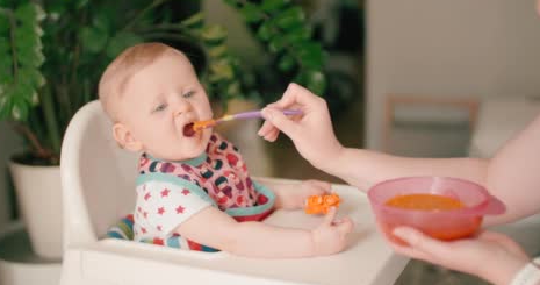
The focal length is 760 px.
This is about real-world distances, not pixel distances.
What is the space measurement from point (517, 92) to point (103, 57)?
257 centimetres

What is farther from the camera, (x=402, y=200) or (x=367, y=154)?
(x=367, y=154)

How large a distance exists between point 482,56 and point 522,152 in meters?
2.73

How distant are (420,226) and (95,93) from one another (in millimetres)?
1443

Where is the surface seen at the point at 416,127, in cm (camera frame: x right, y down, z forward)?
(75, -8, 388)

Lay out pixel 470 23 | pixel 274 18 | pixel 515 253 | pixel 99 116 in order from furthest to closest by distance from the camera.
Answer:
1. pixel 470 23
2. pixel 274 18
3. pixel 99 116
4. pixel 515 253

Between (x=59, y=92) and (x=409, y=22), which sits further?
(x=409, y=22)

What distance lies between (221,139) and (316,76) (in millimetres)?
526

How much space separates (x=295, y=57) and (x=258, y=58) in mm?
3880

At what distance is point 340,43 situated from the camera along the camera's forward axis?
6148 mm

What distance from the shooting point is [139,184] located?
1341 mm

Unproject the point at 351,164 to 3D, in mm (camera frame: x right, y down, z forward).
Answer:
(150, 41, 1390)

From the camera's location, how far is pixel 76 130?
140 cm

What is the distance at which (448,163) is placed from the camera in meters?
1.40

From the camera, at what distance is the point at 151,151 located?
137 cm

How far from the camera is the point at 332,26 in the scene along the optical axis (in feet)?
20.6

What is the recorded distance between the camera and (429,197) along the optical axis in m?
1.10

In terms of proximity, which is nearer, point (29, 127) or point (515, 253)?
point (515, 253)

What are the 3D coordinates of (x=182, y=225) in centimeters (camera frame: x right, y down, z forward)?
(-15, 14, 128)

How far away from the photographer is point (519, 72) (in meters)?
3.88

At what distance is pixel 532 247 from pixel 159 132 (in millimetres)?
1987

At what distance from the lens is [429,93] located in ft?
13.1

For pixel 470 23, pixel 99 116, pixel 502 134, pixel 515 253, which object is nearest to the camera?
pixel 515 253
